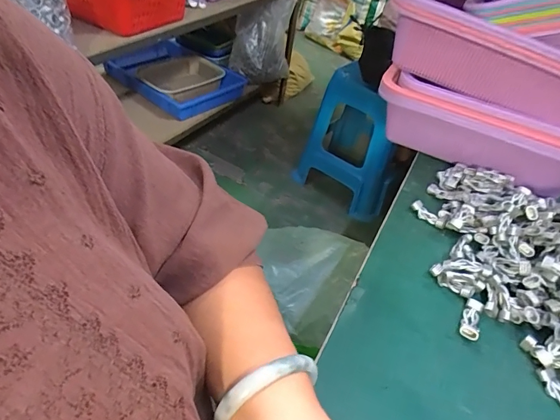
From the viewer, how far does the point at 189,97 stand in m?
1.58

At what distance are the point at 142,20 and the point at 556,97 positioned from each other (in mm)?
1182

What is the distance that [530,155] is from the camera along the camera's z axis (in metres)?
0.47

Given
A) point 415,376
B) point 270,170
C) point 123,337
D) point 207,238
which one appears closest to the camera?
point 123,337

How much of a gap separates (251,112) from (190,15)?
0.63 metres

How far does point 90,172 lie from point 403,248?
0.33 metres

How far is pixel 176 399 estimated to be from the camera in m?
0.18

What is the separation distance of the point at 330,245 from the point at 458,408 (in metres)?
0.43

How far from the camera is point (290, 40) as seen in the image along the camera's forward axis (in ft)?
6.09

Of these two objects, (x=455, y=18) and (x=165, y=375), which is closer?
(x=165, y=375)

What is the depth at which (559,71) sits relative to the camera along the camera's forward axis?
0.41 metres

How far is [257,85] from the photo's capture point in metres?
1.74

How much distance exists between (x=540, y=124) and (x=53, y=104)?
19.43 inches

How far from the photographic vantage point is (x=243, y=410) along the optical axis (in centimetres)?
21.1

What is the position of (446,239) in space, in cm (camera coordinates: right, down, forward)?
(19.0, 3.4, 44.2)

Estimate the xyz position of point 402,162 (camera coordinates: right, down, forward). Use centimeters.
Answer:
(44.0, -17.1, 138.8)

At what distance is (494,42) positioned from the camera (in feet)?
1.38

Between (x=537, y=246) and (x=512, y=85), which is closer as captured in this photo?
(x=537, y=246)

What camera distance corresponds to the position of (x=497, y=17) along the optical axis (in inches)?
16.46

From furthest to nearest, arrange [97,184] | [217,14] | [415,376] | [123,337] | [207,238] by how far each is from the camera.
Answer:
[217,14], [415,376], [207,238], [97,184], [123,337]

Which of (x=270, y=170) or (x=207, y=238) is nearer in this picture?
(x=207, y=238)

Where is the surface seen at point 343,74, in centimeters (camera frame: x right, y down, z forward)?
(21.4, -45.6, 130.7)

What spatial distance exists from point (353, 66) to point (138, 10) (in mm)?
700
